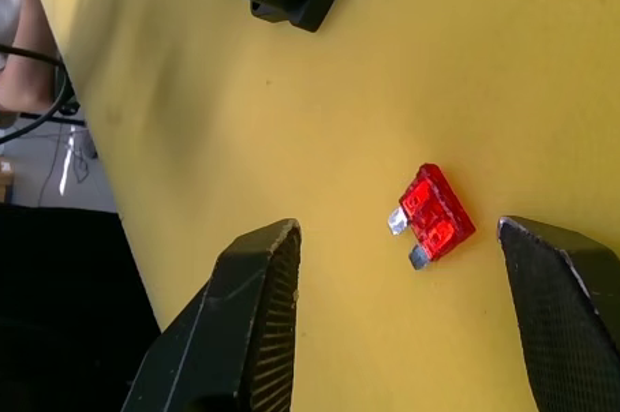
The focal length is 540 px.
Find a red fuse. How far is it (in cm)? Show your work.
Location: (430, 209)
Opposite edges: (408, 188), (447, 251)
Apparent size = √((447 - 408)² + (251 - 188)²) = 74 px
Real size ≈ 1.7 cm
Distance from the camera = focal length · real size / apparent size = 540 · 1.7 / 74 = 12.4 cm
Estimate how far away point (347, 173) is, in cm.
14.3
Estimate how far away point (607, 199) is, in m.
0.090
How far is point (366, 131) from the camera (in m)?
0.138
